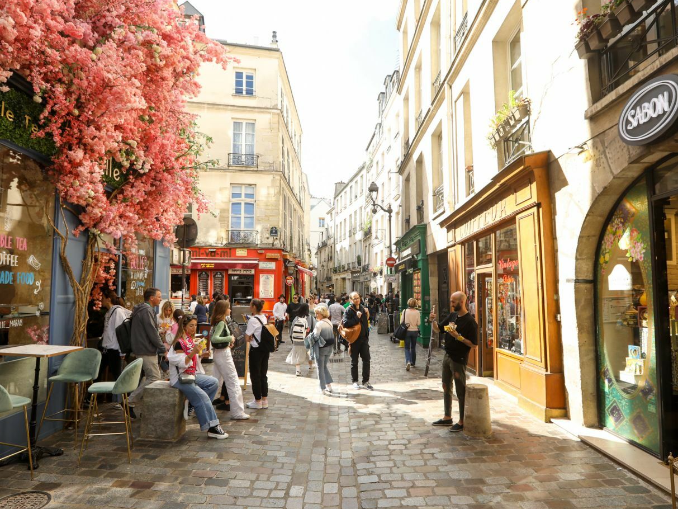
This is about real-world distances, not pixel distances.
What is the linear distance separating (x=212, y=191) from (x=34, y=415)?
63.7 ft

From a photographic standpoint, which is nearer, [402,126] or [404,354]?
[404,354]

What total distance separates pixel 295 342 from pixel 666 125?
22.8 ft

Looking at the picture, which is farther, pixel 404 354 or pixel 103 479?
pixel 404 354

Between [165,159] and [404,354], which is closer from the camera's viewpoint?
[165,159]

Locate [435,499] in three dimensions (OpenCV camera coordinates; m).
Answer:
(0.84, 2.12, 3.73)

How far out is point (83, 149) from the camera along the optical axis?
5318mm

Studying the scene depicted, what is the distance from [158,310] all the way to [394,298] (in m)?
12.0

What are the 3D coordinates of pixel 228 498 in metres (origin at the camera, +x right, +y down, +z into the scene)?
(-0.96, 2.12, 3.75)

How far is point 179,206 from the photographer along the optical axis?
6957mm

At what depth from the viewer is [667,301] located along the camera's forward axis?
4.56 m

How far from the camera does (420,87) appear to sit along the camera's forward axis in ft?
53.3

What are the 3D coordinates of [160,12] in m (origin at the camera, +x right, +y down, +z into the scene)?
(-2.20, -2.99, 5.50)

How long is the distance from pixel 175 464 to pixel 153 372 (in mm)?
2024

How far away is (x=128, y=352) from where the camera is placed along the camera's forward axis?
6.35 m

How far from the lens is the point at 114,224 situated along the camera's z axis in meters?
5.96

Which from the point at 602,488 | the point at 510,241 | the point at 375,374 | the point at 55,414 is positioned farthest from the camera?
the point at 375,374

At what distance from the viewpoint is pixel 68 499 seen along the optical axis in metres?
3.68

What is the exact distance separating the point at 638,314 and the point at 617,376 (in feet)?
2.65

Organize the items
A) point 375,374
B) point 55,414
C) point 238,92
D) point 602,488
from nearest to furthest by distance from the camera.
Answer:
1. point 602,488
2. point 55,414
3. point 375,374
4. point 238,92

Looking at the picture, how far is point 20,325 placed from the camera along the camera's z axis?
521 centimetres

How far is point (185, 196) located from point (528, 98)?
568cm

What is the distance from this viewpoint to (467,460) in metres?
4.59
